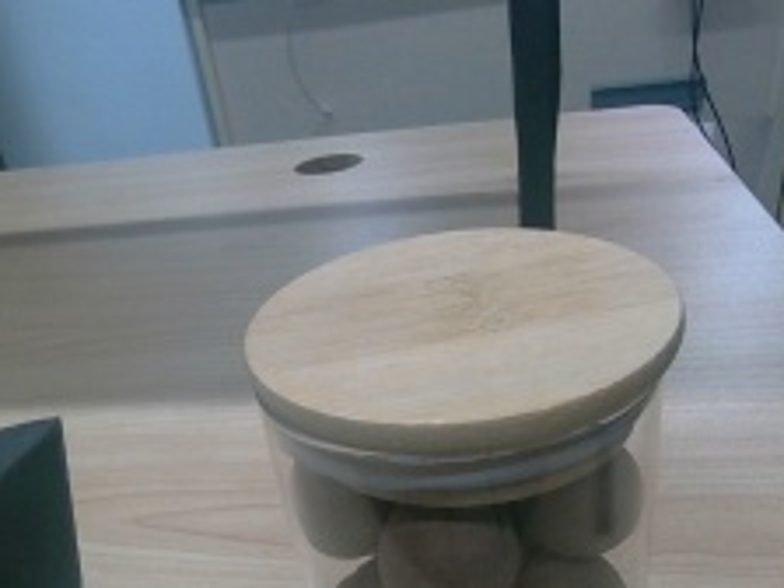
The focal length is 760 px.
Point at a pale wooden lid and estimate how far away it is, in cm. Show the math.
Pixel: (460, 344)
Edge pixels: (246, 341), (677, 341)
Apparent span = 677 - 246 = 431 px
True span ≈ 7.2 cm
Distance = focal length * true span / apparent span = 760 * 7.2 / 431 = 12.7 cm
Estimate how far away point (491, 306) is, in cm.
13.6
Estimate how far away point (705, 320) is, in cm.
27.2
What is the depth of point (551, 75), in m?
0.221
